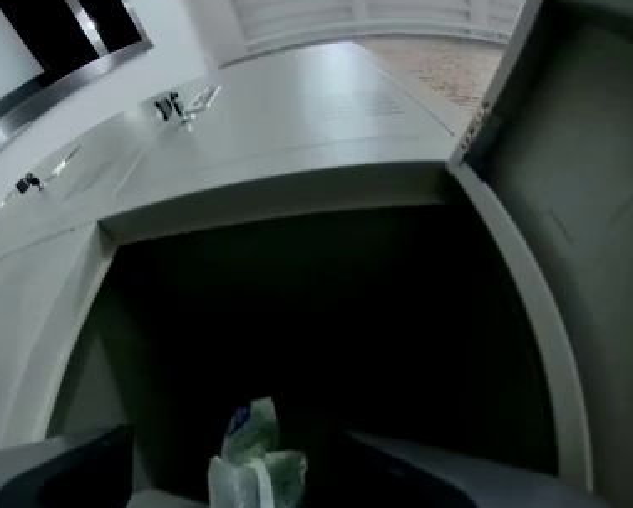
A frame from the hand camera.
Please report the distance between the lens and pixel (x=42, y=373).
8 cm
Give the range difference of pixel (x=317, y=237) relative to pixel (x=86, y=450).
16 cm
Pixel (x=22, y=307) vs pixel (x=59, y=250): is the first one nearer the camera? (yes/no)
Yes
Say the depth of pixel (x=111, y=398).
15 cm
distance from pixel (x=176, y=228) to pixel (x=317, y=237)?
10 cm
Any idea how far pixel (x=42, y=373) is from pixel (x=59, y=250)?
11 cm
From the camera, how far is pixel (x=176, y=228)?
16 cm
